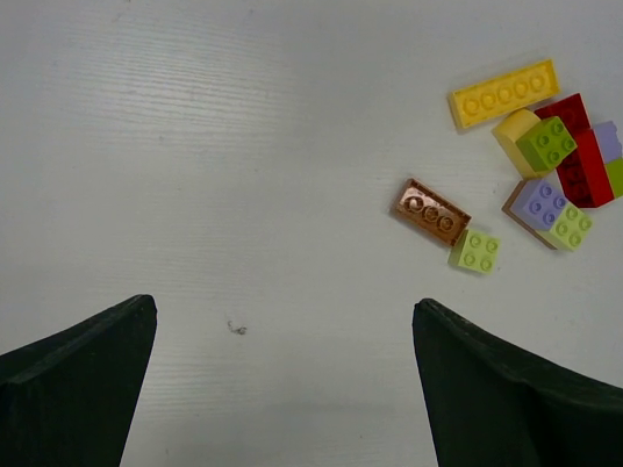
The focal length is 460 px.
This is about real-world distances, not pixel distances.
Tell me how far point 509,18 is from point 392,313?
10.60 inches

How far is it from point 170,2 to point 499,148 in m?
0.29

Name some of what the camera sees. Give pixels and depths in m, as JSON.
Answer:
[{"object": "brown plate", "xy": [431, 210], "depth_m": 0.383}, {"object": "red brick", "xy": [575, 155], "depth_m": 0.383}, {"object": "small lime brick", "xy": [474, 250], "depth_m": 0.379}, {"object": "yellow plate", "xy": [503, 93], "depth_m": 0.388}, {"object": "lavender brick", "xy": [538, 201], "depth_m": 0.372}]

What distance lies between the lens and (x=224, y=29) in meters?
0.35

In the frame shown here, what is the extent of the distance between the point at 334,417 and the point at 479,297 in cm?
16.4

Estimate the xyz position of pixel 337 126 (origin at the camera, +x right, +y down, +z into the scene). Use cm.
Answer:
(2.1, -8.6, 37.0)

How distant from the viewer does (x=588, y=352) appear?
42.5 centimetres

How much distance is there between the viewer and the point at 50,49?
0.33 meters

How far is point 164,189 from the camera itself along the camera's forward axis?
34.7 centimetres

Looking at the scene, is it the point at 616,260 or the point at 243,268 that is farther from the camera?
the point at 616,260

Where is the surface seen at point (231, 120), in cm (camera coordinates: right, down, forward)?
(-6.2, -8.7, 35.4)

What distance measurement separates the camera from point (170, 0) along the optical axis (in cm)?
34.2

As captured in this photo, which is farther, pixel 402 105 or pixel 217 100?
pixel 402 105

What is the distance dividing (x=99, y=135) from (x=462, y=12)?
30.8cm

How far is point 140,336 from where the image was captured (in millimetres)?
133

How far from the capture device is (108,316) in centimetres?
11.8

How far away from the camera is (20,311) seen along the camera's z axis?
33.0cm
